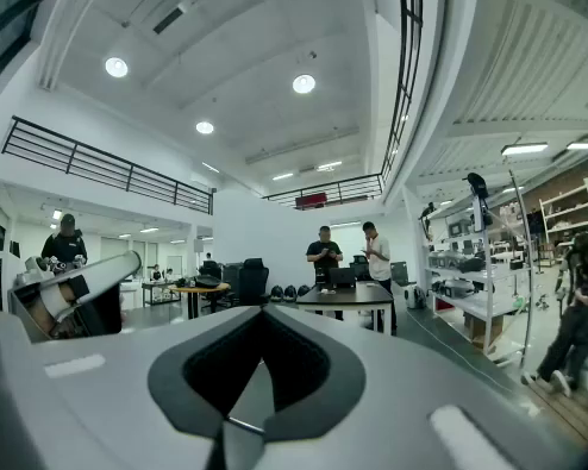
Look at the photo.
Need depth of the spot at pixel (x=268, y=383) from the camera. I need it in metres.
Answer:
1.304 m.
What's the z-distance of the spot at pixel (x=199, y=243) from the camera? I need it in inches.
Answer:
173.2 in.
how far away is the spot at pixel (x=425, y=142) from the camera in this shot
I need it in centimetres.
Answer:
192.6 cm.
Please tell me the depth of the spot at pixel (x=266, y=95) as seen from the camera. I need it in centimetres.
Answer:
422.9 cm.
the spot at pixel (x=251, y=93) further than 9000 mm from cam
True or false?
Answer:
False.
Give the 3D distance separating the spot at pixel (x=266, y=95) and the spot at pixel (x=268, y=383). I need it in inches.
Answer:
236.8 in.
